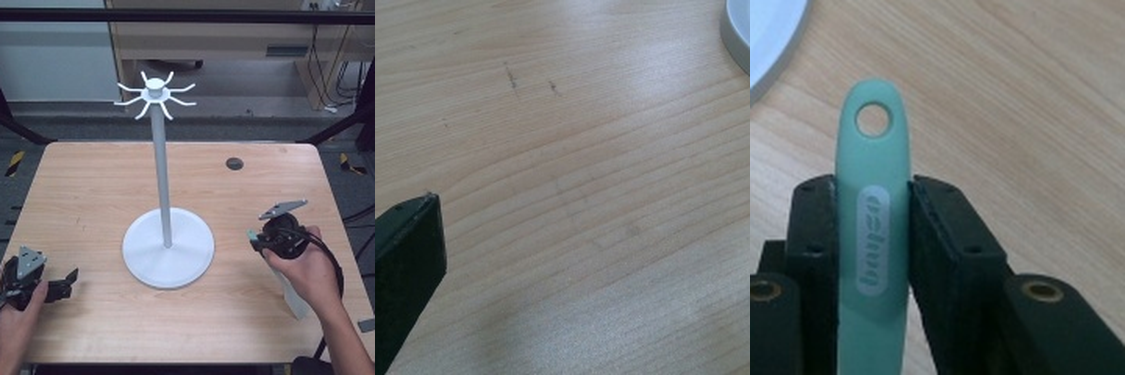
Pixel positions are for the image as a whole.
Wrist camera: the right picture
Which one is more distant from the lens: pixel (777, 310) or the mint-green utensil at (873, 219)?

mint-green utensil at (873, 219)

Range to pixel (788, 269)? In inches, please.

2.9

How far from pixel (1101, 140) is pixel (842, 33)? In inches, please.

5.0

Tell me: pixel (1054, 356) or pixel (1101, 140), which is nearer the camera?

pixel (1054, 356)

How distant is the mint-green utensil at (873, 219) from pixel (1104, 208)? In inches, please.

5.6

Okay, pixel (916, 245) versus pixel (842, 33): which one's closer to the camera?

pixel (916, 245)

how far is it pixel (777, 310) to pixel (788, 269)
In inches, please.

0.4

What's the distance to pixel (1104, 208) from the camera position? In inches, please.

8.6

